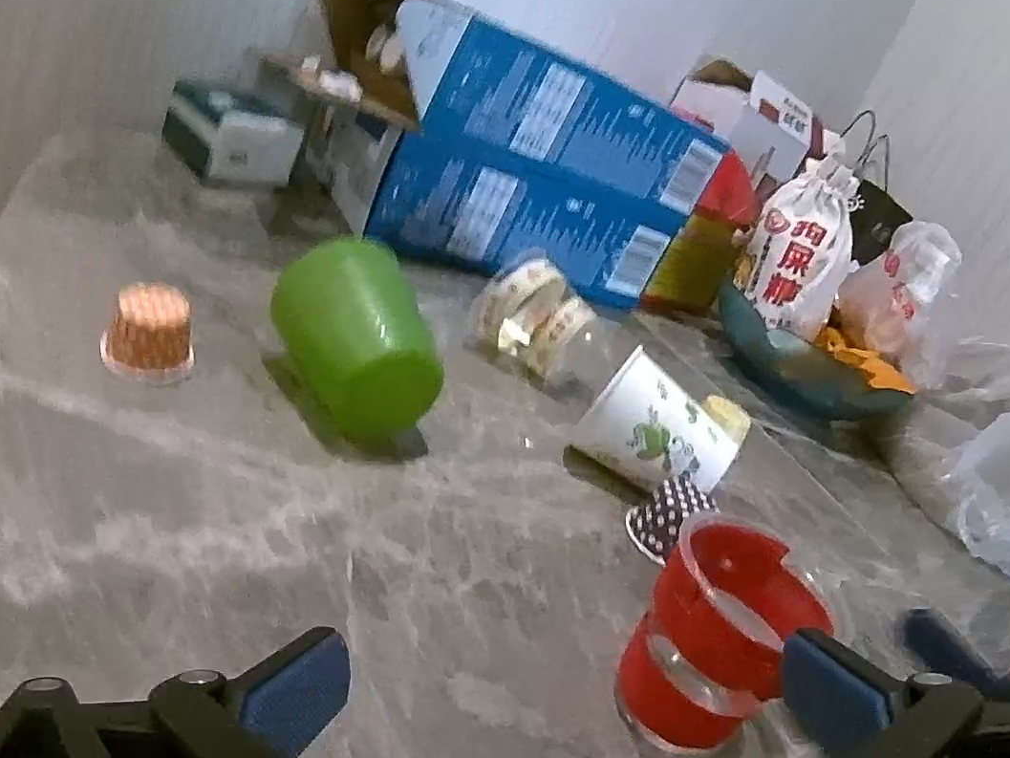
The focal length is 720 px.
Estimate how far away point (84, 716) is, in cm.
7.7
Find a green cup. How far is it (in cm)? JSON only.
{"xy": [359, 339], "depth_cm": 30.8}
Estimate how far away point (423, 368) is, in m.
0.321
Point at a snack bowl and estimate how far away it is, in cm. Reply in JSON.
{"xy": [803, 357], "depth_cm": 64.6}
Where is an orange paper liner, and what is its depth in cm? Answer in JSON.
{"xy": [147, 329], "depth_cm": 28.1}
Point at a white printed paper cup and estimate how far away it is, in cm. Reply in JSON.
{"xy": [659, 422], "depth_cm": 38.3}
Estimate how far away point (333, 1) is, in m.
0.579
